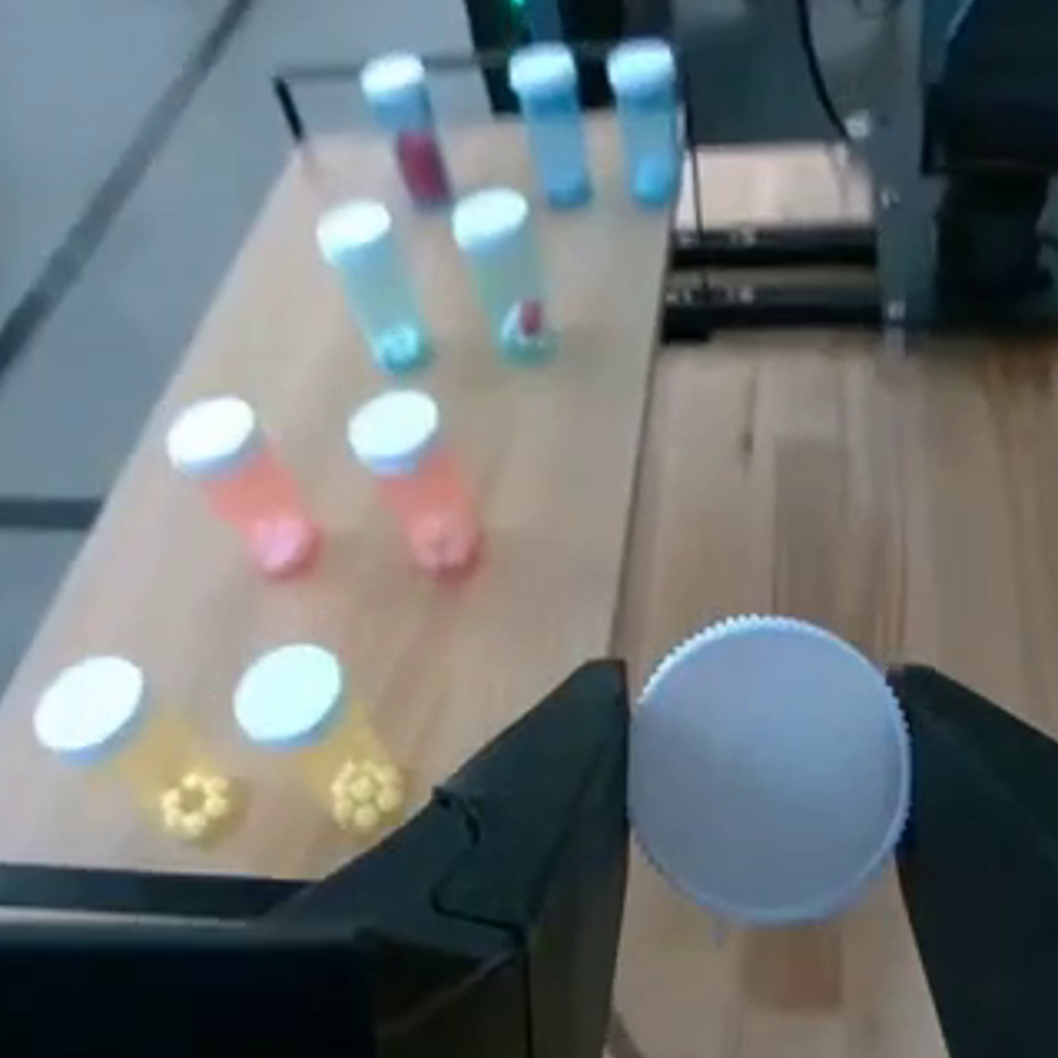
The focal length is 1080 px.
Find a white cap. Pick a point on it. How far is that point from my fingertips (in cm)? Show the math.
Where the fingertips would meet: at (776, 717), depth ≈ 11.0 cm
White cap: at (290, 688), depth ≈ 25.8 cm
Forward = object depth − fingertip depth = 25.8 − 11.0 = 14.8 cm
Right of the fingertips ≈ -10.3 cm
Down from the fingertips ≈ 1.9 cm
Straight-line distance = √(forward² + right² + down²) = √(14.8² + (-10.3)² + 1.9²) = 18.1 cm
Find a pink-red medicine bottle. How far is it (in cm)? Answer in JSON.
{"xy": [223, 456], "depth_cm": 31.7}
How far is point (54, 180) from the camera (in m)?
2.470
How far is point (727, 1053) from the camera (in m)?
0.385
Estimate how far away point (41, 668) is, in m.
0.345
